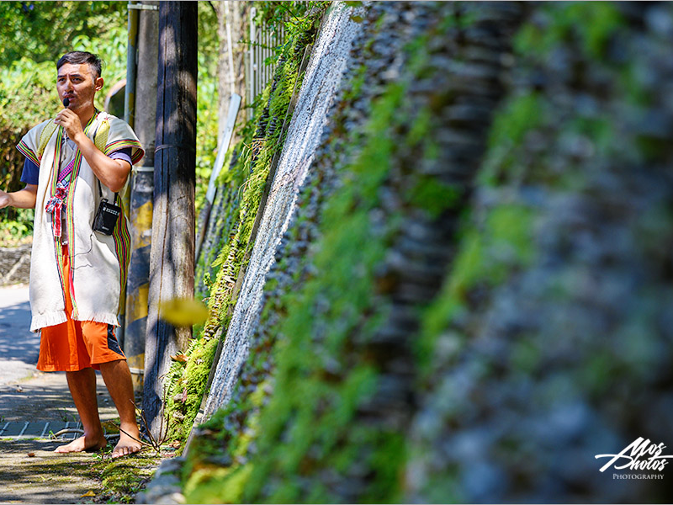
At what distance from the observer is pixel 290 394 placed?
310cm

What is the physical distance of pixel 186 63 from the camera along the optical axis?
8.61 meters

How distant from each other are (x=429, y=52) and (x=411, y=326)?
0.67 meters

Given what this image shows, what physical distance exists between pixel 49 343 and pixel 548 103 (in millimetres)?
5576

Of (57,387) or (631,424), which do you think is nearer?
(631,424)

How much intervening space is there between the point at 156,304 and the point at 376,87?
16.2ft

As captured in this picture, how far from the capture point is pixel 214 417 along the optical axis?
430cm

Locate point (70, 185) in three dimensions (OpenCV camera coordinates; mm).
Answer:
(-1338, -336, 7574)

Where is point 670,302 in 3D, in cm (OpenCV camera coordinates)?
(43, 6, 194)

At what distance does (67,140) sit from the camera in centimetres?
779

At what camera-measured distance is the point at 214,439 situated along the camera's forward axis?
4.02 m

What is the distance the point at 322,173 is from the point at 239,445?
89 centimetres

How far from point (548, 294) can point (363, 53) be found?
7.31 feet

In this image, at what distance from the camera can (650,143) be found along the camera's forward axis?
81.6 inches

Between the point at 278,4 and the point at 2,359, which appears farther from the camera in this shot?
the point at 2,359

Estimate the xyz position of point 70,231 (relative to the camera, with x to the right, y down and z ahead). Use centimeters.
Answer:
(-133, -10, 751)

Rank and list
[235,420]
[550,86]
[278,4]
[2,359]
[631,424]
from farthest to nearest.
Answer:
1. [2,359]
2. [278,4]
3. [235,420]
4. [550,86]
5. [631,424]

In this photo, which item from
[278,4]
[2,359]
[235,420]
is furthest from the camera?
[2,359]

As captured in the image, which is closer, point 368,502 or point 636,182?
point 636,182

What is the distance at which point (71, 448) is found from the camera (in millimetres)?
7804

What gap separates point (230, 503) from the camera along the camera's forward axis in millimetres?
3190

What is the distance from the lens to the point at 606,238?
6.59 ft

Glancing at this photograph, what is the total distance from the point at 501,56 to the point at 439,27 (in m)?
0.35
